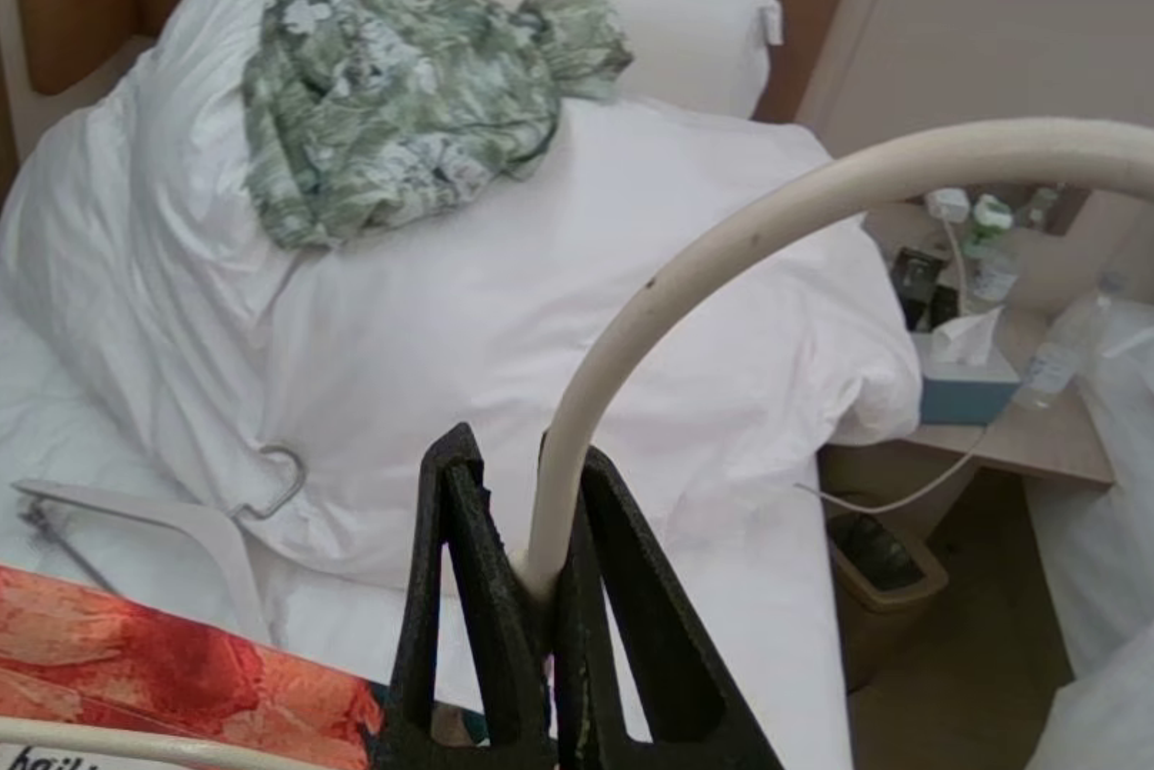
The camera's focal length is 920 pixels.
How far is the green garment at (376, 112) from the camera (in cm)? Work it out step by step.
Real size ≈ 31.0 cm
Opposite edges: (246, 112), (559, 112)
Apparent size = 559 - 246 = 313 px
Distance from the camera = focal length * real size / apparent size = 920 * 31.0 / 313 = 91.1 cm
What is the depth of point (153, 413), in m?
1.02
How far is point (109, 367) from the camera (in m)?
1.05
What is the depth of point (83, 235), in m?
1.07
